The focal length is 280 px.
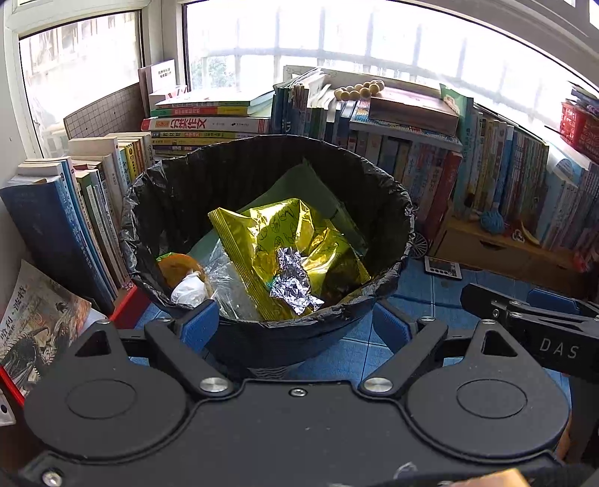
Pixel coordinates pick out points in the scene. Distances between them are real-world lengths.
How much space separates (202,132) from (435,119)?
16.98 inches

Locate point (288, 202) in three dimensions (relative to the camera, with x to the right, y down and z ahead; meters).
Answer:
(-0.010, -0.037, 0.310)

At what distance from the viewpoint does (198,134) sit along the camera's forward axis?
19.30 inches

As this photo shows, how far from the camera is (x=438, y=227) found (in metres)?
0.504

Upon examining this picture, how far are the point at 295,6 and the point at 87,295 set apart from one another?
0.798 meters

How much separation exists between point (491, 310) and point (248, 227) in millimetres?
210

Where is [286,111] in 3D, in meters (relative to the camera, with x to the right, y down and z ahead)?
(-0.019, -0.207, 0.430)

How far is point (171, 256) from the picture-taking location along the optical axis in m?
0.263

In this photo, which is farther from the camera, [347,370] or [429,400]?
[347,370]

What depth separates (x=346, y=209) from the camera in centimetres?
34.2

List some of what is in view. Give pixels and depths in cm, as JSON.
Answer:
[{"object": "white wad", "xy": [189, 290], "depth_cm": 22.7}, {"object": "gold snack bag", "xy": [285, 232], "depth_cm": 29.1}, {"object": "black liner", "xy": [262, 150], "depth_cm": 36.7}]

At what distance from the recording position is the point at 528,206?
0.461 meters

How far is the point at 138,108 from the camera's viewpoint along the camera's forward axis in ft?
1.993

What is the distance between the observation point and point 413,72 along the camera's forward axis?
1.905 feet

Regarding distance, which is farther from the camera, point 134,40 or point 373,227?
point 134,40

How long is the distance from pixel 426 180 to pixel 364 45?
1.299 feet

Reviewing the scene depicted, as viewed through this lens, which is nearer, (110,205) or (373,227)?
(373,227)

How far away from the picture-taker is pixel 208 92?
1.784 feet
